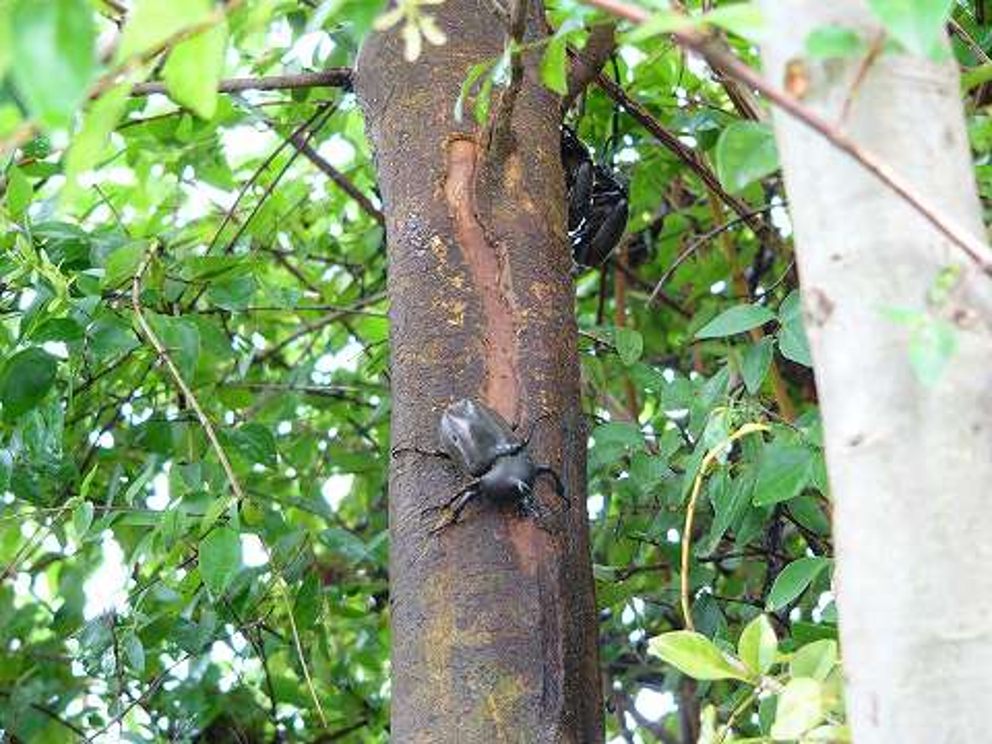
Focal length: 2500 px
Operator: Find the depth of the thin twig located at (213, 445). Roughly is fine. Don't use digits.
Robot: eighty-nine centimetres
Operator: Which of the tree branch located at (680, 153) or the rhinoceros beetle located at (488, 461) is the shorter distance from the camera?
Robot: the rhinoceros beetle
Operator: Work out how long the thin twig located at (213, 445) is. Roughly is fine. Don't use digits.
Robot: eighteen centimetres
